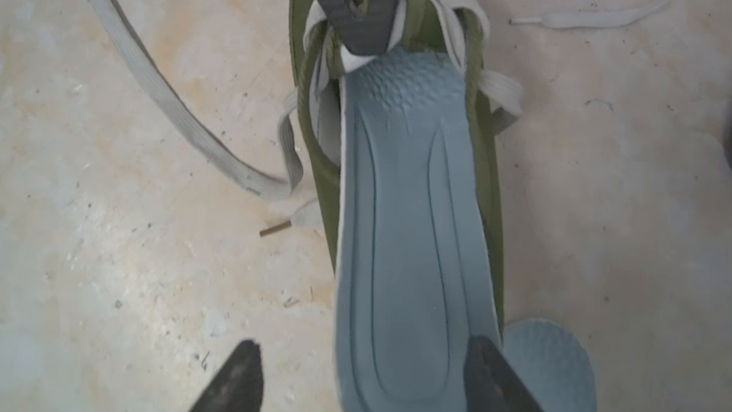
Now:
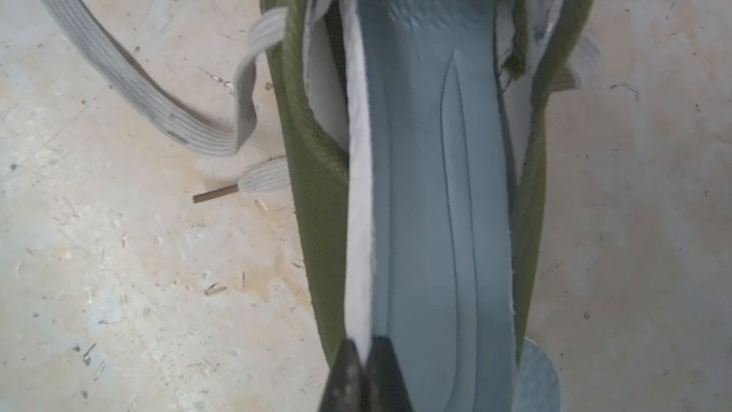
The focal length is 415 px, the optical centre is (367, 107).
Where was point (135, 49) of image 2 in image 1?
[222, 133]
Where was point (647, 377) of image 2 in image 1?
[679, 354]
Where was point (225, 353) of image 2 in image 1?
[304, 354]
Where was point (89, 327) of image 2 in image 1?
[204, 339]
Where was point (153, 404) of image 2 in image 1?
hidden
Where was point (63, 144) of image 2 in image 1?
[180, 205]
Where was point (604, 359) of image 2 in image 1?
[632, 340]
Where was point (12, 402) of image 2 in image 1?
[155, 402]
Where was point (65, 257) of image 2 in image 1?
[185, 287]
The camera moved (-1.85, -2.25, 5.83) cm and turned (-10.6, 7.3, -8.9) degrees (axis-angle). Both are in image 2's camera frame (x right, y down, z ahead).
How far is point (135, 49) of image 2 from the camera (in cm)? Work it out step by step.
In image 1: (222, 133)
Lens distortion: small
With the camera's turn undone = (222, 133) rotated by (10.6, -7.3, 8.9) degrees = (161, 27)
Parallax in x = 161 - 135 = 26 px
Pixels from centre = 161 - 367 = -206 px
Depth = (focal length × move right - pixels from centre × move ahead) / parallax = (415 × (-1.85) - (-206) × 5.83) / 26 = (-767.75 - (-1200.98)) / 26 = 433.23 / 26 = 16.7 cm
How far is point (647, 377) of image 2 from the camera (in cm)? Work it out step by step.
In image 1: (679, 354)
Lens distortion: small, but non-square pixels can throw off triangulation
Depth by eye ≈ 20.4 cm
